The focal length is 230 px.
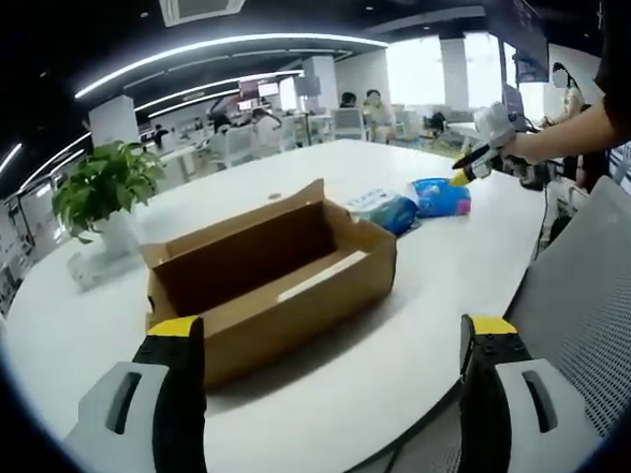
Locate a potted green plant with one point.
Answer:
(104, 187)

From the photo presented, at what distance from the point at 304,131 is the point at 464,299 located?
4083 millimetres

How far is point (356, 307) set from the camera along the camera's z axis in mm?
260

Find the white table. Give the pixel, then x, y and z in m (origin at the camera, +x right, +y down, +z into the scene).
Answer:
(426, 294), at (0.149, 0.081, 0.276)

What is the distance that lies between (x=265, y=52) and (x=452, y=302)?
6.116 metres

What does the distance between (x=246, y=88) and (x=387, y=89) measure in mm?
3935

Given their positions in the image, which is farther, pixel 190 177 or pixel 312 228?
pixel 190 177

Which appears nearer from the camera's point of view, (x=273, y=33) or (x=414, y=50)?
(x=273, y=33)

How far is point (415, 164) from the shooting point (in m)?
0.740

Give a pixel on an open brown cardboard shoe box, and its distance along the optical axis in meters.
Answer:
(265, 267), 0.344 meters

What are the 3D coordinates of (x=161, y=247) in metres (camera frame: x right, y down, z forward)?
(-0.290, 0.025, 0.358)

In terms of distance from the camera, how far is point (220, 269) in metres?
0.307

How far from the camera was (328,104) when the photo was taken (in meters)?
5.935

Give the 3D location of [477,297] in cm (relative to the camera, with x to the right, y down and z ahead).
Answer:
(21.9, 8.8, 24.7)

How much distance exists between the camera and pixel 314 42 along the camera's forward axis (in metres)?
4.137

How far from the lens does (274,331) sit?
205 mm

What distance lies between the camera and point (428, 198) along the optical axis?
41.9 cm

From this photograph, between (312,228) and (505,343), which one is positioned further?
(312,228)

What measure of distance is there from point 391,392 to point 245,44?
570.4 cm

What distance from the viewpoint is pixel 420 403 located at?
6.28 inches
